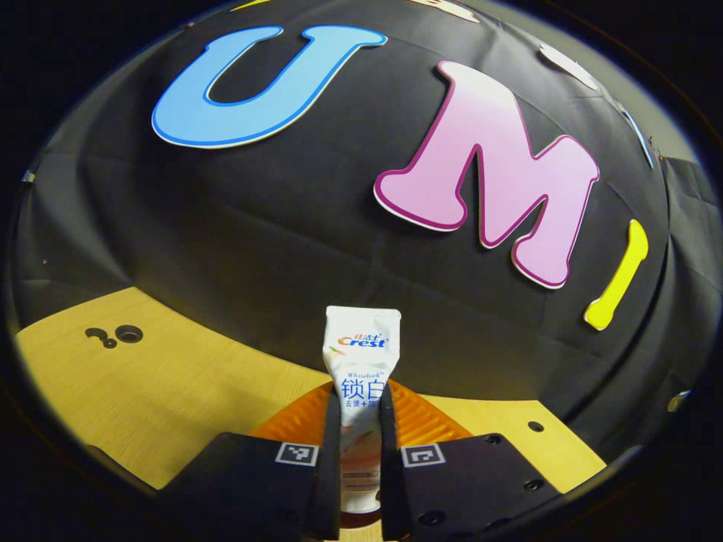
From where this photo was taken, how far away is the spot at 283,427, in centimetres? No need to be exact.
8 cm
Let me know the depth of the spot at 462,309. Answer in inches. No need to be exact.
12 in
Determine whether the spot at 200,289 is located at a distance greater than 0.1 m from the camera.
yes
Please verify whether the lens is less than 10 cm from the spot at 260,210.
no
